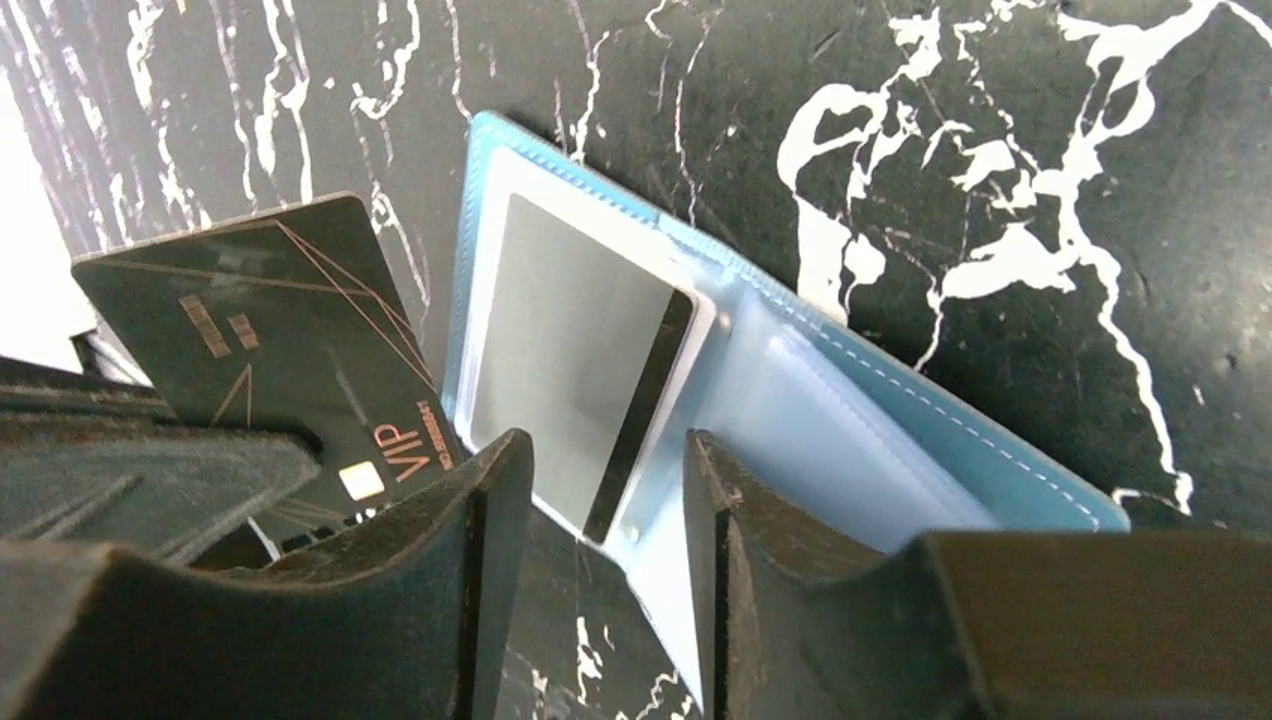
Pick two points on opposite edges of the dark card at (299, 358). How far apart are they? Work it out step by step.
Real size ~ 5.3 cm
Endpoints: (173, 409), (403, 317)
Size in the image = sqrt((403 - 173)**2 + (409 - 317)**2) = 248 px
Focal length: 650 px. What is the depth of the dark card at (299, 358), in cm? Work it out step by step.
Depth = focal length * real size / size in the image = 650 * 5.3 / 248 = 13.9 cm
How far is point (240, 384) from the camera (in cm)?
14.4
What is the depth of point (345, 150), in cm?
21.0
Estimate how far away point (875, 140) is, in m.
0.111
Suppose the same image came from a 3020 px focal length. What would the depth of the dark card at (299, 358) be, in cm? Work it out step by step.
Depth = focal length * real size / size in the image = 3020 * 5.3 / 248 = 64.5 cm
